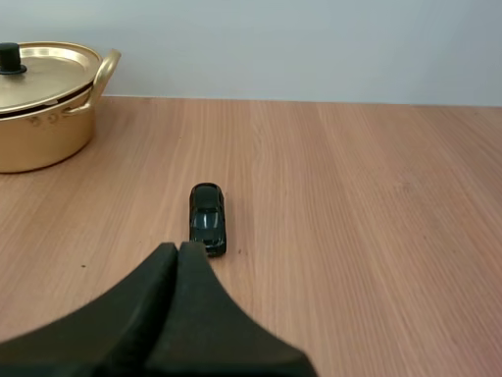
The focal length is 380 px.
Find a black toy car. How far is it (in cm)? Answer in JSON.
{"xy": [207, 215], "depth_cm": 28.4}
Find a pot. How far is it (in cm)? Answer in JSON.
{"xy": [16, 104], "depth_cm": 31.5}
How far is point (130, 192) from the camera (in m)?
0.34
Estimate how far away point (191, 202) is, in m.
0.30
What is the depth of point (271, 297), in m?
0.25
